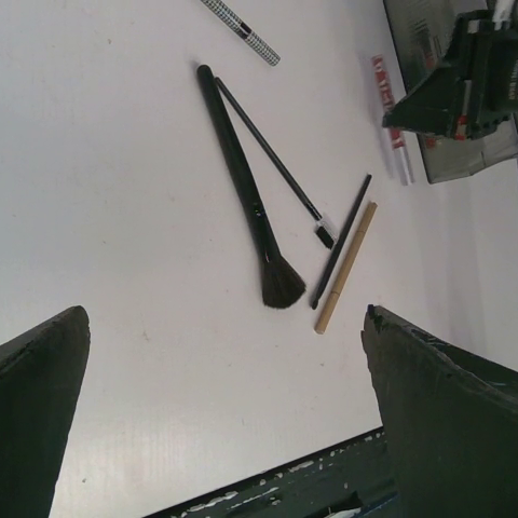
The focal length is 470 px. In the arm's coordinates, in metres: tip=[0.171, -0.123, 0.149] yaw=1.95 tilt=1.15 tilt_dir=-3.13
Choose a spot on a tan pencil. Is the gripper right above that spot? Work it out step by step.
Tan pencil: at (321, 326)
Going straight down, the gripper lands at: (65, 320)
Error right in the image ≈ 0.218 m
Error up in the image ≈ -0.005 m
Image right, in the arm's axes = (cos(yaw), sin(yaw)) = (cos(1.95), sin(1.95)) = (-0.370, 0.929)
Image up, in the arm's axes = (-sin(yaw), cos(yaw)) = (-0.929, -0.370)
Move = error right × image right + error up × image up = 0.218 × (-0.370, 0.929) + (-0.005) × (-0.929, -0.370) = (-0.076, 0.204) m
Target = tip + move = (0.171, -0.123) + (-0.076, 0.204) = (0.095, 0.081) m
Length of the move = √((-0.076)² + 0.204²) = 0.218 m
Lined up (within 0.02 m)? 0.218 ≥ 0.02, so no
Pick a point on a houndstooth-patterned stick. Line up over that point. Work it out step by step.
Houndstooth-patterned stick: at (242, 26)
Going straight down, the gripper lands at: (65, 320)
Error right in the image ≈ 0.128 m
Error up in the image ≈ 0.232 m
Image right, in the arm's axes = (cos(yaw), sin(yaw)) = (cos(1.95), sin(1.95)) = (-0.370, 0.929)
Image up, in the arm's axes = (-sin(yaw), cos(yaw)) = (-0.929, -0.370)
Move = error right × image right + error up × image up = 0.128 × (-0.370, 0.929) + 0.232 × (-0.929, -0.370) = (-0.263, 0.033) m
Target = tip + move = (0.171, -0.123) + (-0.263, 0.033) = (-0.092, -0.090) m
Length of the move = √((-0.263)² + 0.033²) = 0.265 m
Already lined up (within 0.02 m)? 0.265 ≥ 0.02, so no
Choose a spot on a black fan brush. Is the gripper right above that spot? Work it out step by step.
Black fan brush: at (283, 283)
Going straight down, the gripper lands at: (65, 320)
Error right in the image ≈ 0.166 m
Error up in the image ≈ 0.028 m
Image right, in the arm's axes = (cos(yaw), sin(yaw)) = (cos(1.95), sin(1.95)) = (-0.370, 0.929)
Image up, in the arm's axes = (-sin(yaw), cos(yaw)) = (-0.929, -0.370)
Move = error right × image right + error up × image up = 0.166 × (-0.370, 0.929) + 0.028 × (-0.929, -0.370) = (-0.087, 0.144) m
Target = tip + move = (0.171, -0.123) + (-0.087, 0.144) = (0.084, 0.021) m
Length of the move = √((-0.087)² + 0.144²) = 0.168 m
Lined up (within 0.02 m)? 0.168 ≥ 0.02, so no
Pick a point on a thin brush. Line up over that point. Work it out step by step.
Thin brush: at (324, 232)
Going straight down, the gripper lands at: (65, 320)
Error right in the image ≈ 0.226 m
Error up in the image ≈ 0.078 m
Image right, in the arm's axes = (cos(yaw), sin(yaw)) = (cos(1.95), sin(1.95)) = (-0.370, 0.929)
Image up, in the arm's axes = (-sin(yaw), cos(yaw)) = (-0.929, -0.370)
Move = error right × image right + error up × image up = 0.226 × (-0.370, 0.929) + 0.078 × (-0.929, -0.370) = (-0.156, 0.181) m
Target = tip + move = (0.171, -0.123) + (-0.156, 0.181) = (0.015, 0.058) m
Length of the move = √((-0.156)² + 0.181²) = 0.239 m
Already lined up (within 0.02 m)? 0.239 ≥ 0.02, so no
